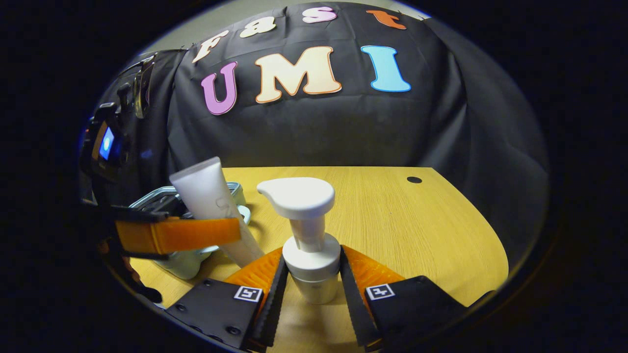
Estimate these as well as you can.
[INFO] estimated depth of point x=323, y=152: 65.8 cm
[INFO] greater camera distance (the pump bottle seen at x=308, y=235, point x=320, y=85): point x=320, y=85
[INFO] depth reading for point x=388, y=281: 7.3 cm
